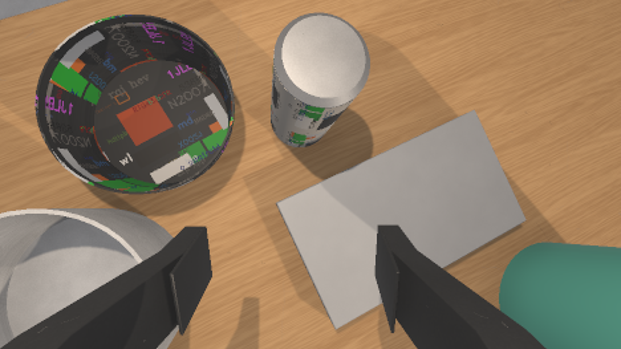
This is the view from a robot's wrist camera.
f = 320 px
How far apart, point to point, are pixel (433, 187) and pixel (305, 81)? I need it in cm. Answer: 18
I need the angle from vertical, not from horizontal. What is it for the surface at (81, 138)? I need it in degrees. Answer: 12
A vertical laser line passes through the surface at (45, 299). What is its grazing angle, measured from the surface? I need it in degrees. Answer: 90
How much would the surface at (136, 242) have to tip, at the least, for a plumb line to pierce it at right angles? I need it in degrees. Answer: 89
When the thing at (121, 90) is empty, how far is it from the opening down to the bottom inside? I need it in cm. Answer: 5
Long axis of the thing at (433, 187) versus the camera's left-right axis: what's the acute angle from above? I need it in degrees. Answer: 25
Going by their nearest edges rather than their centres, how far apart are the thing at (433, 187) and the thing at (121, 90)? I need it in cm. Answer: 6
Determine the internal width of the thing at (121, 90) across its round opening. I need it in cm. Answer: 13
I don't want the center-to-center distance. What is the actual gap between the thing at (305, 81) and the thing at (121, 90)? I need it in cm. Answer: 3
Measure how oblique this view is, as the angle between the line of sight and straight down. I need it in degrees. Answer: 9
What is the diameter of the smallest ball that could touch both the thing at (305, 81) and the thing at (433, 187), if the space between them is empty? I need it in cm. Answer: 3
